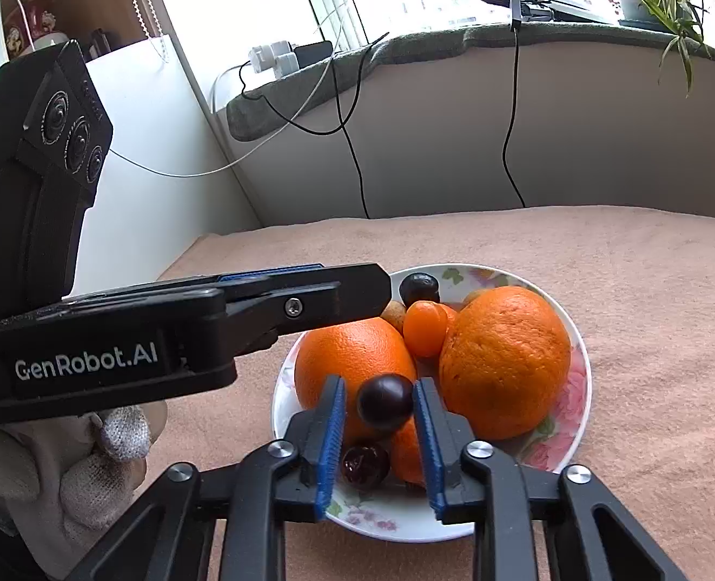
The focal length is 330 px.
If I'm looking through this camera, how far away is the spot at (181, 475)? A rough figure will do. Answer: From the look of it, the spot at (181, 475) is 64 millimetres from the camera.
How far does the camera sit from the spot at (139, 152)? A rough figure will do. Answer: The range from the camera to the spot at (139, 152) is 416 millimetres.
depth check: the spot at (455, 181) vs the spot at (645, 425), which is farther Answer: Between the spot at (455, 181) and the spot at (645, 425), the greater distance from the camera belongs to the spot at (455, 181).
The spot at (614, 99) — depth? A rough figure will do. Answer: From the lens, the spot at (614, 99) is about 270 millimetres away.
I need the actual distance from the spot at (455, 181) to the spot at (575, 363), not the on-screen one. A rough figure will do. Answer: The vector from the spot at (455, 181) to the spot at (575, 363) has a length of 358 millimetres.
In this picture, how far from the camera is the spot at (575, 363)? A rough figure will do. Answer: Measured from the camera, the spot at (575, 363) is 141 millimetres away.
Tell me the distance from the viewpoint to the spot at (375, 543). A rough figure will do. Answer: The camera is separated from the spot at (375, 543) by 132 millimetres.
